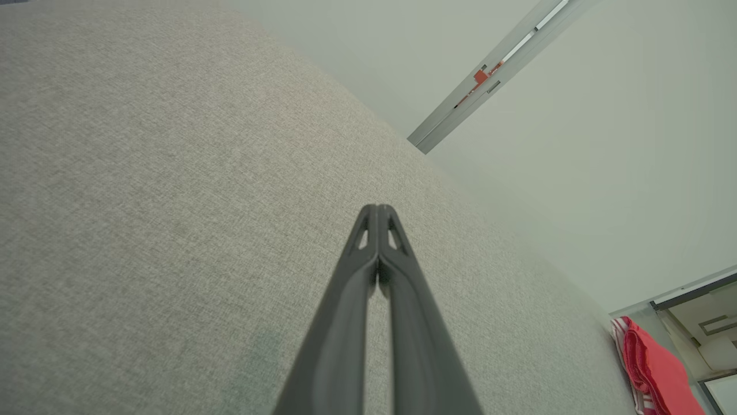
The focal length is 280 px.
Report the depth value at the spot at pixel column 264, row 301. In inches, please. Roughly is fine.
That's 6 inches.
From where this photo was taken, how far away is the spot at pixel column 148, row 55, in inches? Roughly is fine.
9 inches or so.
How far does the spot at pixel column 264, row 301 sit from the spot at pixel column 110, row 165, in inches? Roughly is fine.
approx 5 inches
